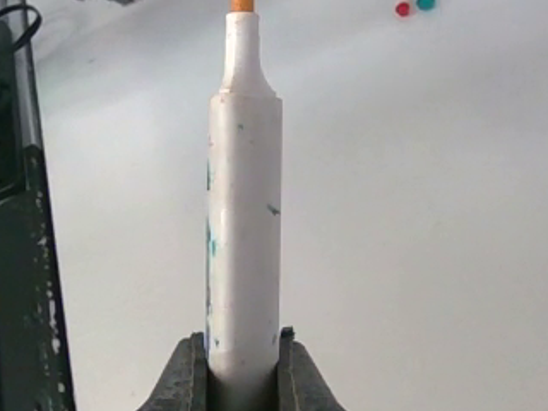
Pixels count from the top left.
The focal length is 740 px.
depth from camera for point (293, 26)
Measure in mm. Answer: 548 mm
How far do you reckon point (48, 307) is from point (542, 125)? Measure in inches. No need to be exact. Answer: 13 in
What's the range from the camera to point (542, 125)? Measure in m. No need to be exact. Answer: 0.44 m
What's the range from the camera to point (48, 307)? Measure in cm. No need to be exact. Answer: 46 cm
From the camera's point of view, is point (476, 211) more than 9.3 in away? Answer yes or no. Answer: Yes
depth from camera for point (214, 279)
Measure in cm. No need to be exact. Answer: 12 cm
